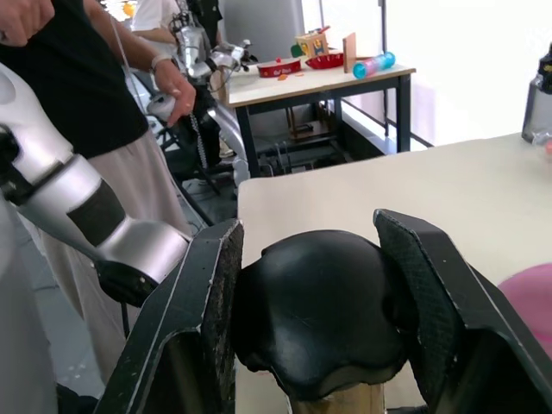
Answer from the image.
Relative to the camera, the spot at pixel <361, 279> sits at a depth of 7.4 cm.
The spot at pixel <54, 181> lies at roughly 27.2 cm from the camera.
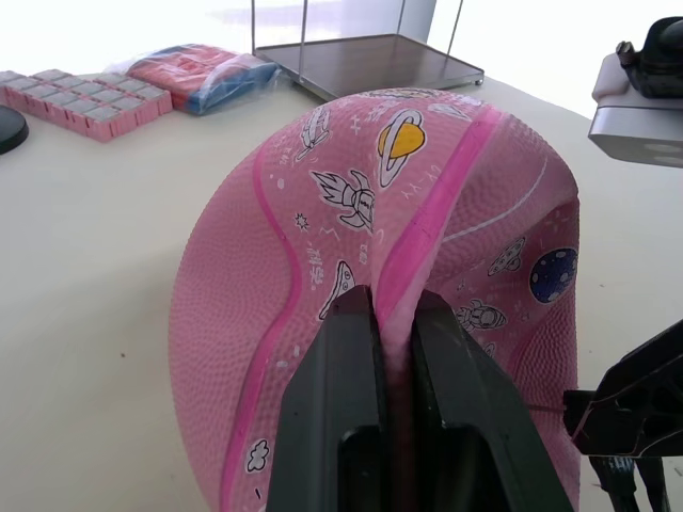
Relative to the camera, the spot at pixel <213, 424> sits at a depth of 11.3 cm.
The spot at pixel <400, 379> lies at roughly 7.2 cm from the camera.
